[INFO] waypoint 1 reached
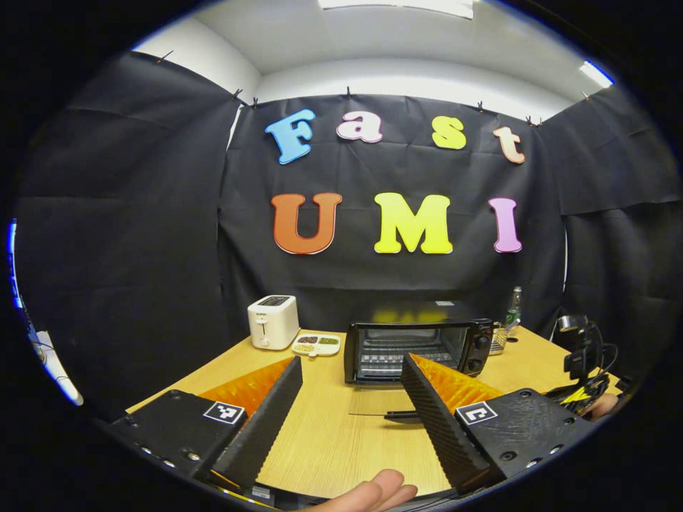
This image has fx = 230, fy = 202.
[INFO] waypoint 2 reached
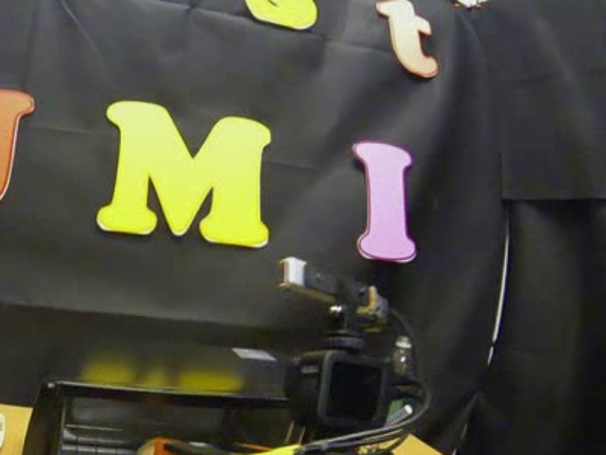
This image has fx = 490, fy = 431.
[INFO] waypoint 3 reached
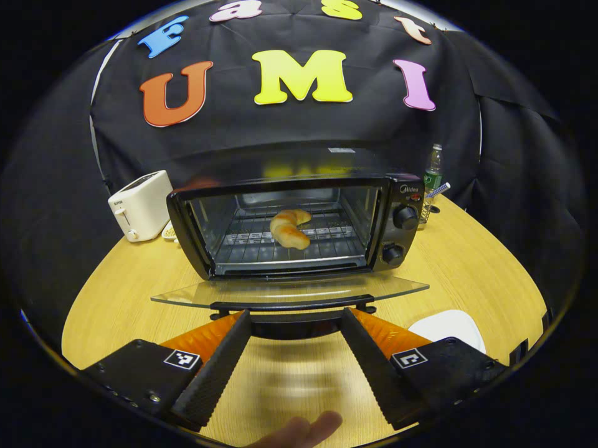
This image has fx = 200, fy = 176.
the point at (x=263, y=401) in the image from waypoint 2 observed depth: 15.2 inches
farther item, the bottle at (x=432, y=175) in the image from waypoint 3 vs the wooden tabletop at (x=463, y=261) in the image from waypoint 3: the bottle
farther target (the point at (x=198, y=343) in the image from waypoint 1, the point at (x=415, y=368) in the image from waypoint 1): the point at (x=198, y=343) in the image from waypoint 1
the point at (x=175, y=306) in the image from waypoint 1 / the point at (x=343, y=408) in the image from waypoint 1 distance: 28.1 inches
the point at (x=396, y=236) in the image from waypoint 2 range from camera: 41.9 inches
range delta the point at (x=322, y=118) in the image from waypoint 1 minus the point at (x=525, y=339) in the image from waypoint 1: 15.0 inches
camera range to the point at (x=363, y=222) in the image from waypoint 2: 41.0 inches
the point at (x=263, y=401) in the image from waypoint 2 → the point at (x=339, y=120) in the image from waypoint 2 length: 31.3 inches
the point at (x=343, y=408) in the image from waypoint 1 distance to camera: 13.7 inches
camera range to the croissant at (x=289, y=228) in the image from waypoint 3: 11.4 inches
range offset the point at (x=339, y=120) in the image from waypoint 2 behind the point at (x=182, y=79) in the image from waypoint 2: 6.5 inches
